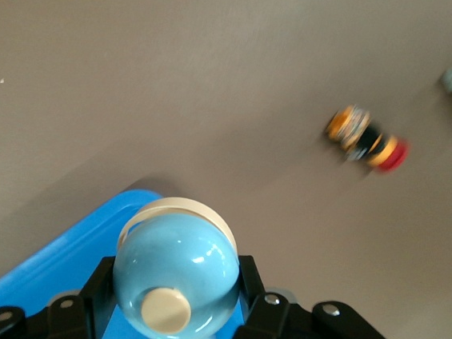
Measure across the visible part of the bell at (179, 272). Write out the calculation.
True size ≈ 5.4 cm
Endpoints: (113, 272), (238, 272)
Apparent size = 238 - 113 = 125 px
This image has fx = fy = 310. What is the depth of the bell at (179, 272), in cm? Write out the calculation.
Distance = focal length · true size / apparent size = 310 · 5.4 / 125 = 13.4 cm
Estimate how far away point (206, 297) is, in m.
0.122
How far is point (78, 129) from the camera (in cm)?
30.0
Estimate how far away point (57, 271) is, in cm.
30.6
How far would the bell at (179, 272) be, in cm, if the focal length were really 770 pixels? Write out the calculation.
Distance = focal length · true size / apparent size = 770 · 5.4 / 125 = 33.3 cm
